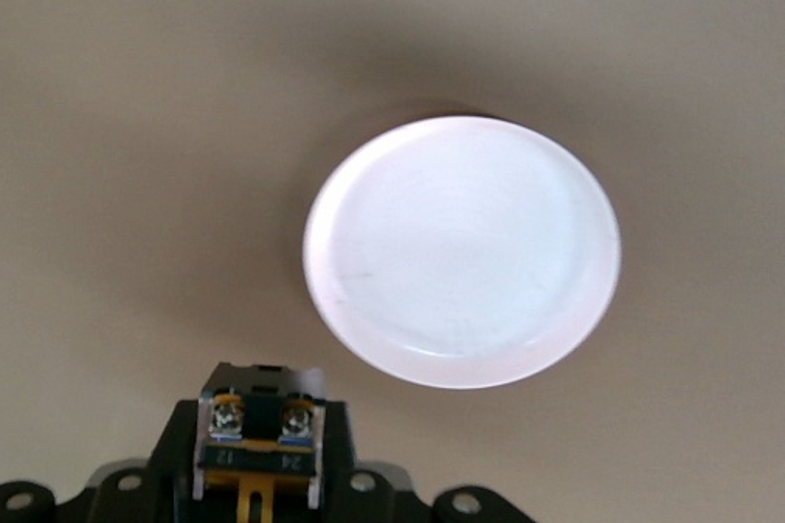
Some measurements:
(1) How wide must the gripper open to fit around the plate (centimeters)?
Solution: I'd estimate 18.9cm.
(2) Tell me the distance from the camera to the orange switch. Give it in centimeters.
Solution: It's about 12.4cm away.
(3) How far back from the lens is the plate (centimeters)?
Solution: The depth is 38.0cm.
